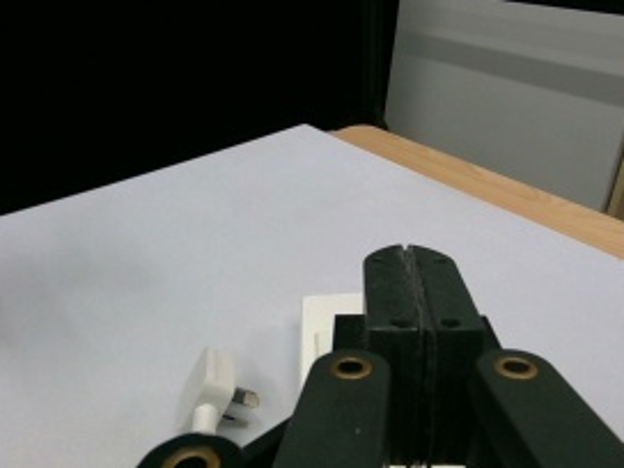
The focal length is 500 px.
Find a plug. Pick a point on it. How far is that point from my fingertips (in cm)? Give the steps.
Where the fingertips would meet: pixel (401, 283), depth ≈ 11.2 cm
Plug: pixel (212, 393), depth ≈ 23.8 cm
Ahead = object depth - fingertip depth = 23.8 - 11.2 = 12.6 cm
Right of the fingertips ≈ -8.0 cm
Down from the fingertips ≈ 6.0 cm
Straight-line distance = sqrt(ahead^2 + right^2 + down^2) = sqrt(12.6^2 + (-8.0)^2 + 6.0^2) = 16.1 cm
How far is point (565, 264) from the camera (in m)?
0.378
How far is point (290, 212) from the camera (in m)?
0.449
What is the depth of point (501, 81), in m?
1.487
